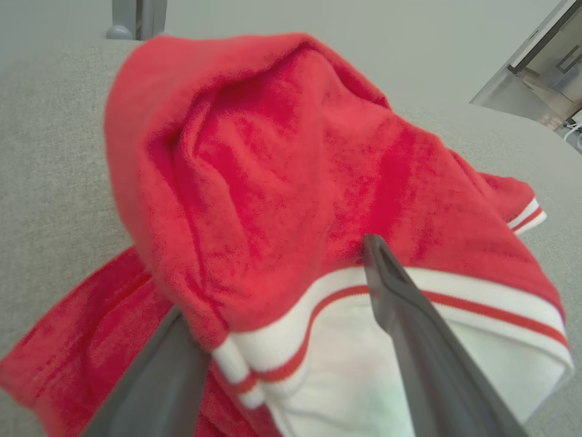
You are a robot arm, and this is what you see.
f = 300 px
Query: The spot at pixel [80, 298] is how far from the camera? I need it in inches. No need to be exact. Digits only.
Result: 4
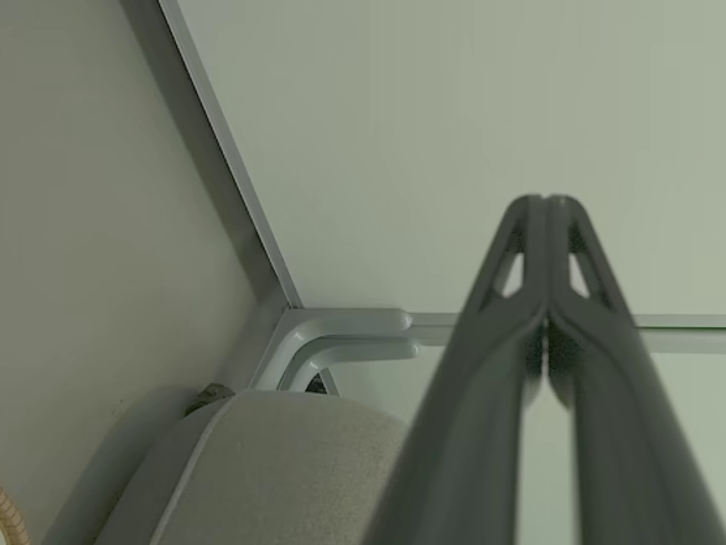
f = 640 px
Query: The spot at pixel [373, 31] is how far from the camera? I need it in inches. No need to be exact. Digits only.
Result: 25
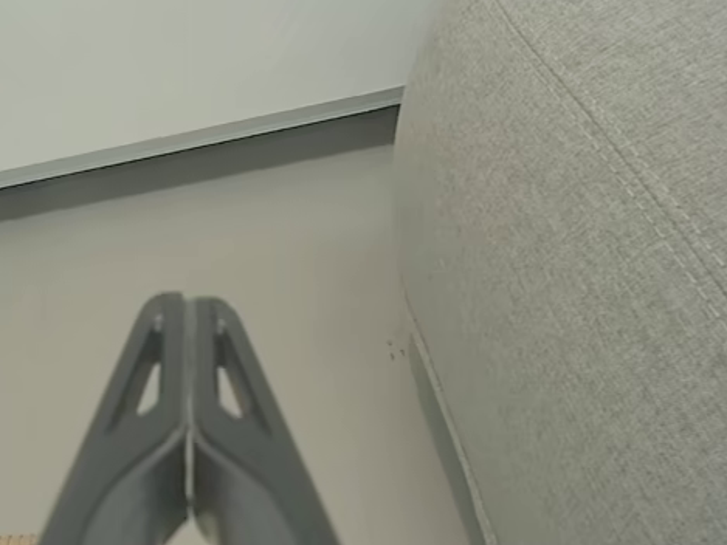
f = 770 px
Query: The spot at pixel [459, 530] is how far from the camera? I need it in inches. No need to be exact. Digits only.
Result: 22
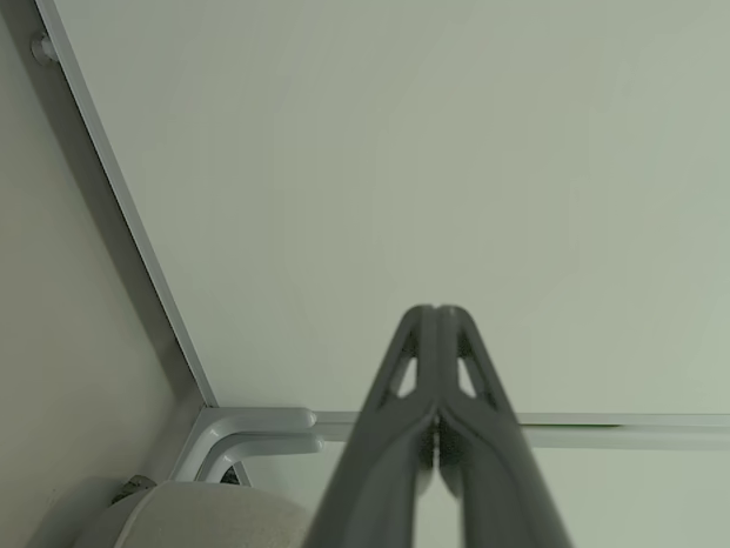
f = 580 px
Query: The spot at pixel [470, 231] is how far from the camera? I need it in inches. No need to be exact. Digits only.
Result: 26
